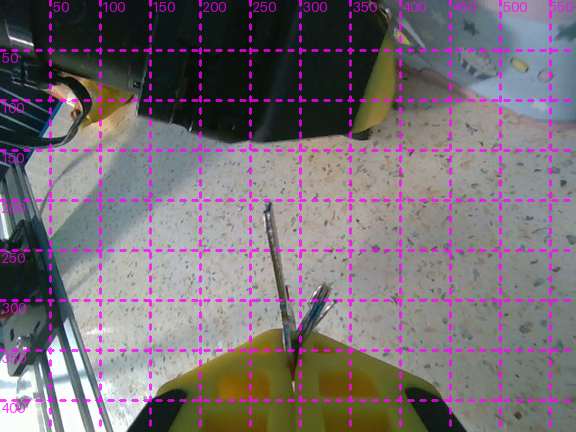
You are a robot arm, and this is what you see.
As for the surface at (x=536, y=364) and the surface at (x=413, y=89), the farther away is the surface at (x=413, y=89).
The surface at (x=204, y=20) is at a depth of 9.1 cm.
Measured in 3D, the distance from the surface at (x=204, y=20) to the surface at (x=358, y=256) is 11.3 cm.
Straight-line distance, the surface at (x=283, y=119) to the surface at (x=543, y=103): 9.2 cm.
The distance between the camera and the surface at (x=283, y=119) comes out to 10.9 cm.
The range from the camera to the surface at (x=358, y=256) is 16.3 cm.
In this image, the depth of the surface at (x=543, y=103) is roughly 12.1 cm.
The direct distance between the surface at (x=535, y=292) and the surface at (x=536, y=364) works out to 2.3 cm.
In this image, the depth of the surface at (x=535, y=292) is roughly 11.9 cm.
